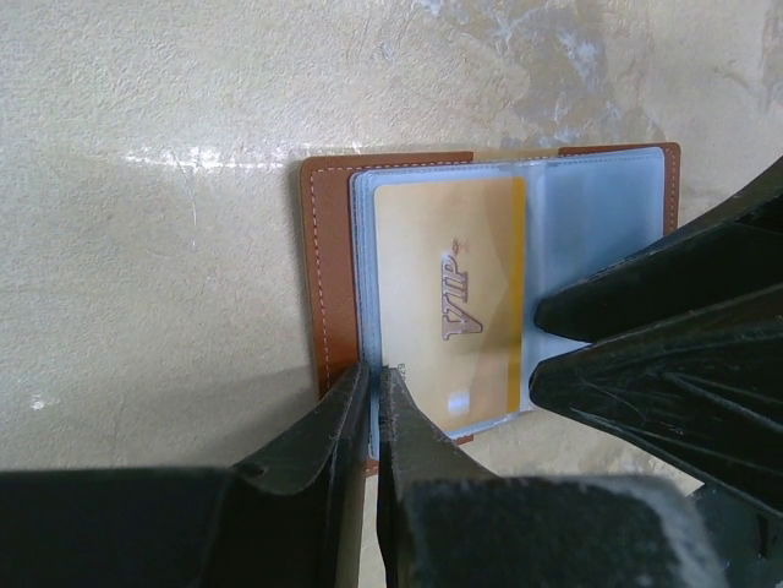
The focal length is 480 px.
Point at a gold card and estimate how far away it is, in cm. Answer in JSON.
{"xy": [449, 238], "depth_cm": 15.0}
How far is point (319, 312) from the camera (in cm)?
14.0
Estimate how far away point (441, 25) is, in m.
0.15
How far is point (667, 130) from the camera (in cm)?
21.6
